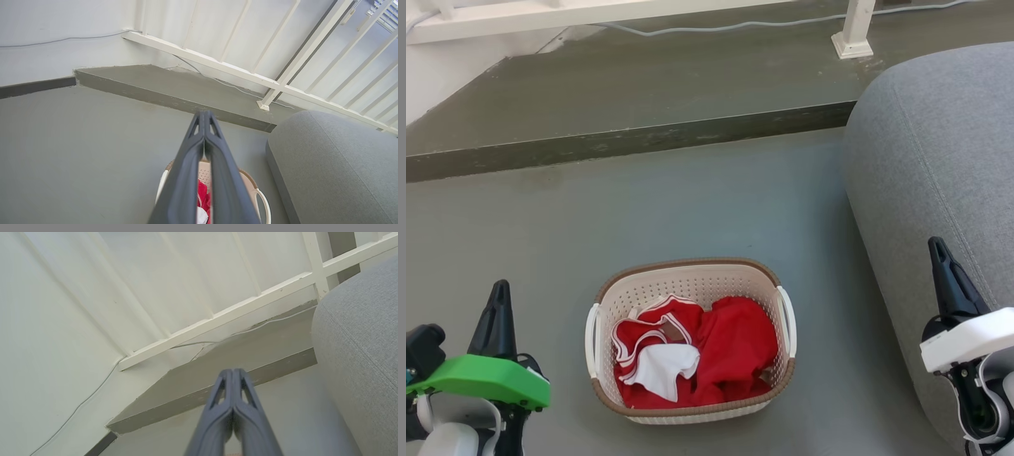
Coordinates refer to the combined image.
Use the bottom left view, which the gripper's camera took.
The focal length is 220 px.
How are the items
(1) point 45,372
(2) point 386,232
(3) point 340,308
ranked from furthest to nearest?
(1) point 45,372
(2) point 386,232
(3) point 340,308

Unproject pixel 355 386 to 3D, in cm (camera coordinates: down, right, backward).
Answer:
(5.7, 21.1, -27.3)

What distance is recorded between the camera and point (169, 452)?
749 mm

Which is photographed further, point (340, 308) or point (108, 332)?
point (108, 332)

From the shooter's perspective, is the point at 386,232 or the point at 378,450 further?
the point at 386,232

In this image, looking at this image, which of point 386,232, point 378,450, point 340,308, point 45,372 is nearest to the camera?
point 378,450

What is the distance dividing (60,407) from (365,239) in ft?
4.228

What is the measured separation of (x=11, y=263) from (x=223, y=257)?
28.80 inches

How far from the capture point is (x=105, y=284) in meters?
0.922

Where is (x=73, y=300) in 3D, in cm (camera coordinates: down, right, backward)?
(-15.7, -45.2, -87.1)

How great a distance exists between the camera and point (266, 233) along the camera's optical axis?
878 millimetres

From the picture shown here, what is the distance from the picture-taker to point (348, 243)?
0.798 m

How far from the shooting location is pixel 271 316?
0.986m

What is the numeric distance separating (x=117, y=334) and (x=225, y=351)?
44.2 centimetres

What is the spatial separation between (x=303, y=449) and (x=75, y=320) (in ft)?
2.860

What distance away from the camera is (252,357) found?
808 millimetres

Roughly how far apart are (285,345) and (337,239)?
478mm

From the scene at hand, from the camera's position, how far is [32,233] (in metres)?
0.787

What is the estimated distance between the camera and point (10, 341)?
782 millimetres

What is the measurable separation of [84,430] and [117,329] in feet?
1.407

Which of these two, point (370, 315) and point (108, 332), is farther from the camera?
point (108, 332)

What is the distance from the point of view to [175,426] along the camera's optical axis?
0.840 metres

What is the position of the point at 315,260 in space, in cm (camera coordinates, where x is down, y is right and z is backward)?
(-26.3, 36.6, -67.2)
